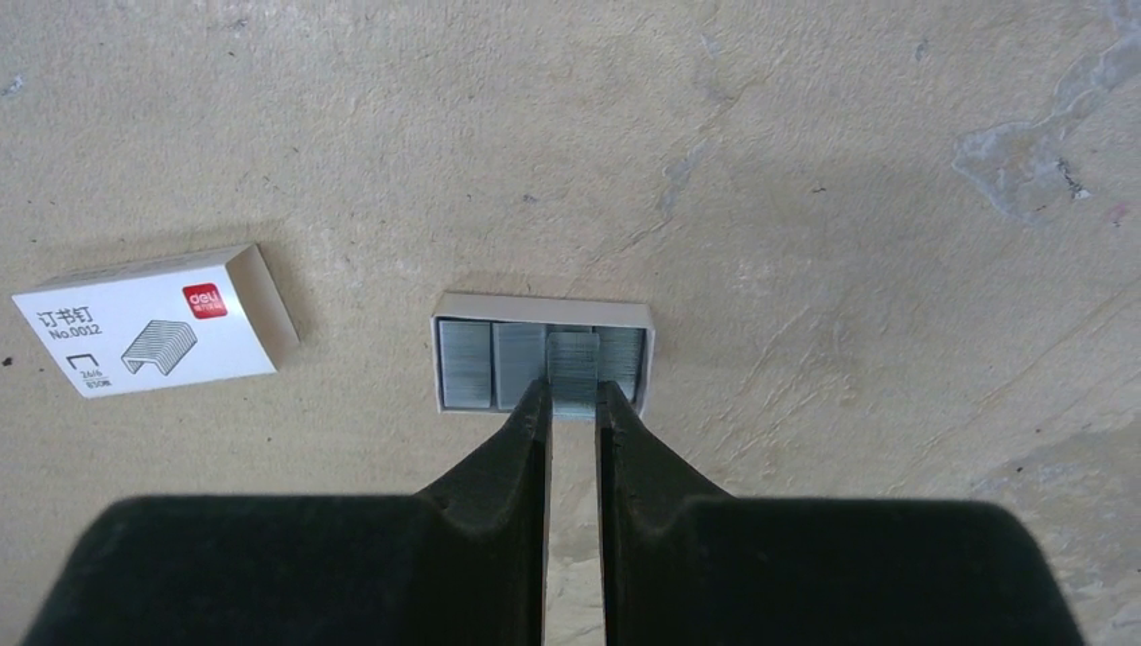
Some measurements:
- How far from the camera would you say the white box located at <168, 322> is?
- Somewhere near 13.9 cm.
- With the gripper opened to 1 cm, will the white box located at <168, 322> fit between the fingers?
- Nope
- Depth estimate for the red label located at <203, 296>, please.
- Roughly 13.6 cm from the viewpoint.
